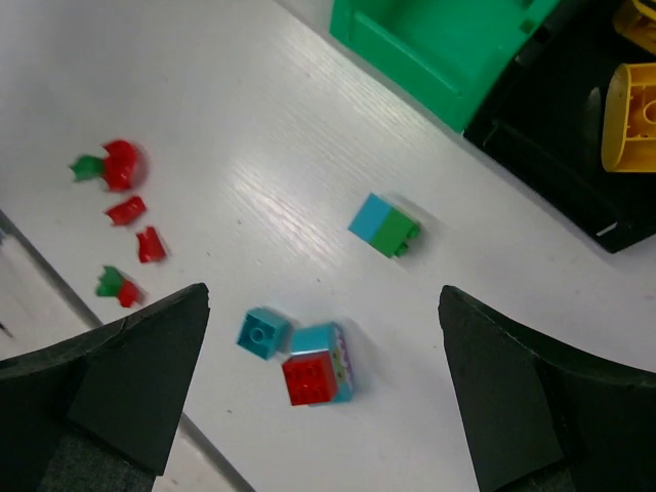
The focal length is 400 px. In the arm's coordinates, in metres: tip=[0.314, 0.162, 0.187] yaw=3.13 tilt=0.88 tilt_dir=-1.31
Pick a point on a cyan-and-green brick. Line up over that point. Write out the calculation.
Cyan-and-green brick: at (379, 224)
Going straight down, the gripper lands at: (401, 258)
Error right in the image ~ -0.010 m
Error up in the image ~ 0.026 m
Image right, in the arm's axes = (cos(yaw), sin(yaw)) = (cos(3.13), sin(3.13)) = (-1.000, 0.012)
Image up, in the arm's axes = (-sin(yaw), cos(yaw)) = (-0.012, -1.000)
Move = error right * image right + error up * image up = -0.010 * (-1.000, 0.012) + 0.026 * (-0.012, -1.000) = (0.010, -0.026) m
Goal = tip + move = (0.314, 0.162) + (0.010, -0.026) = (0.324, 0.136) m
Distance to move = sqrt(0.010**2 + (-0.026)**2) = 0.028 m
Lined up already (within 0.02 m)? 0.028 >= 0.02, so no
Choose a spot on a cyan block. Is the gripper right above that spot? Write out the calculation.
Cyan block: at (262, 332)
Going straight down, the gripper lands at: (401, 258)
Error right in the image ~ -0.111 m
Error up in the image ~ -0.063 m
Image right, in the arm's axes = (cos(yaw), sin(yaw)) = (cos(3.13), sin(3.13)) = (-1.000, 0.012)
Image up, in the arm's axes = (-sin(yaw), cos(yaw)) = (-0.012, -1.000)
Move = error right * image right + error up * image up = -0.111 * (-1.000, 0.012) + (-0.063) * (-0.012, -1.000) = (0.112, 0.062) m
Goal = tip + move = (0.314, 0.162) + (0.112, 0.062) = (0.426, 0.224) m
Distance to move = sqrt(0.112**2 + 0.062**2) = 0.128 m
Lined up (within 0.02 m)? 0.128 >= 0.02, so no
